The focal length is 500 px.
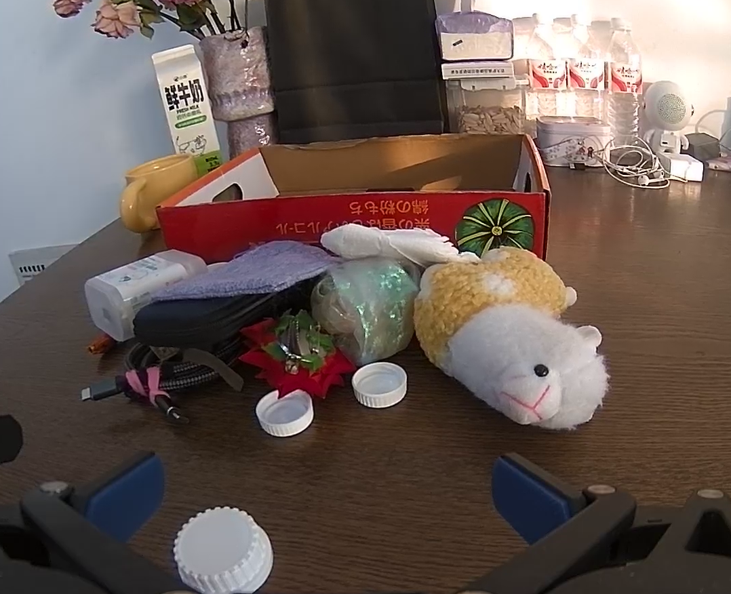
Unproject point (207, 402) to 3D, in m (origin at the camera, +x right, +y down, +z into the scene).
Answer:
(-0.094, 0.062, 0.286)

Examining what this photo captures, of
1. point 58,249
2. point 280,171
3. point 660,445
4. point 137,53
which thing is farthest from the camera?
point 58,249

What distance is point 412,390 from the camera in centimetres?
27.9

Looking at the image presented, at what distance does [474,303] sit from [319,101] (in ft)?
1.913

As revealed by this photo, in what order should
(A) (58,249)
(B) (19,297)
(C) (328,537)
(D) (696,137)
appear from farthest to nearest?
(A) (58,249) > (D) (696,137) > (B) (19,297) > (C) (328,537)

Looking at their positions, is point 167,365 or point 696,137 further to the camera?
point 696,137

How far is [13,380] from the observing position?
13.08 inches

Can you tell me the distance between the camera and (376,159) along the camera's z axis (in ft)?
1.922

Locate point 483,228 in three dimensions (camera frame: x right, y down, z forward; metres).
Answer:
(0.087, -0.051, 0.362)

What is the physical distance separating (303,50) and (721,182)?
656 millimetres

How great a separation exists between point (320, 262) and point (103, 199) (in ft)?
3.179

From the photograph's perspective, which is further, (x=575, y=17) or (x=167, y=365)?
(x=575, y=17)

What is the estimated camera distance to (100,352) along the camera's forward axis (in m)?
0.340

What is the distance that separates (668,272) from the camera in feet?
1.225

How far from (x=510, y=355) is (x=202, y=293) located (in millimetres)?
168

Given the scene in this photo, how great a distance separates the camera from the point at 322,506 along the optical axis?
8.38 inches

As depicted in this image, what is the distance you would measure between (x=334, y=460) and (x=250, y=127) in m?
0.676

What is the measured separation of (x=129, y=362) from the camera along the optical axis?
0.312 meters

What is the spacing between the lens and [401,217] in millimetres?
373

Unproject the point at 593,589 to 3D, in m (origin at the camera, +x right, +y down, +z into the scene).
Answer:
(0.031, 0.038, 0.054)

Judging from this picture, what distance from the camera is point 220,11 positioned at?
74.1cm

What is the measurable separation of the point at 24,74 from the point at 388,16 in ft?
2.947

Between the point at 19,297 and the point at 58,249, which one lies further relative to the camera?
the point at 58,249
